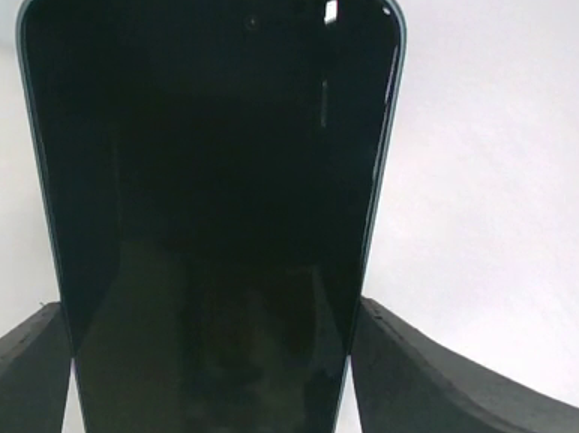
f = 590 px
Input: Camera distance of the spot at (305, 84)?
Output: ~11.0 cm.
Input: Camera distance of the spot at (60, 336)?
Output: ~12.7 cm.
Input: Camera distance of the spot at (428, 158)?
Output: ~25.2 cm.
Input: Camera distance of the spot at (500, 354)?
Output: ~25.2 cm.
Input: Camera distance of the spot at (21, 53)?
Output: ~10.2 cm.
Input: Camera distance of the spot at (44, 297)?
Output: ~24.7 cm.
